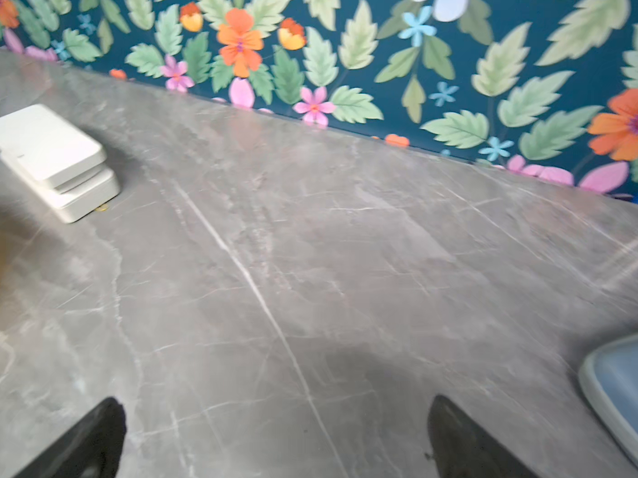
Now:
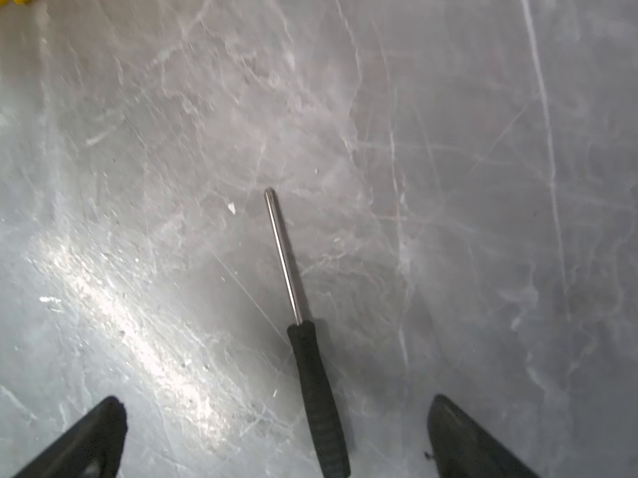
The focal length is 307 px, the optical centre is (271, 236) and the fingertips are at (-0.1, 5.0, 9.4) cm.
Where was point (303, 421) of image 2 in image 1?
out of view
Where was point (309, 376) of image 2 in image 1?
out of view
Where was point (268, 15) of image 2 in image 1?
[61, 357]
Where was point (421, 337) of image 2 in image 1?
out of view
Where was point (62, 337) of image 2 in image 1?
out of view
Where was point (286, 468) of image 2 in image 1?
out of view
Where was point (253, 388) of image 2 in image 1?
out of view
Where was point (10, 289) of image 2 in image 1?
out of view
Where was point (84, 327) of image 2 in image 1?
out of view
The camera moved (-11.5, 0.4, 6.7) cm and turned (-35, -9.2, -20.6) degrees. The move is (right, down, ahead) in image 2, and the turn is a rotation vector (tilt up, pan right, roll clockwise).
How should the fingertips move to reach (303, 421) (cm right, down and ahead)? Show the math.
Same point in image 1: out of view, so can't triangulate
Estimated depth ≈ 16.7 cm
Right of the camera ≈ 1.7 cm
Down from the camera ≈ 9.4 cm
From the fingertips = (right, down, depth) − fingertips = (1.7, 9.4, 16.7) − (-0.1, 5.0, 9.4) = (1.8, 4.4, 7.3) cm
Between the fingers? no
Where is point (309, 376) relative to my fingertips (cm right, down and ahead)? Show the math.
Same point in image 1: out of view, so can't triangulate
Estimated depth ≈ 15.8 cm
Right of the camera ≈ 1.9 cm
Down from the camera ≈ 6.8 cm
From the fingertips = (right, down, depth) − fingertips = (1.9, 6.8, 15.8) − (-0.1, 5.0, 9.4) = (2.0, 1.8, 6.4) cm
Between the fingers? no
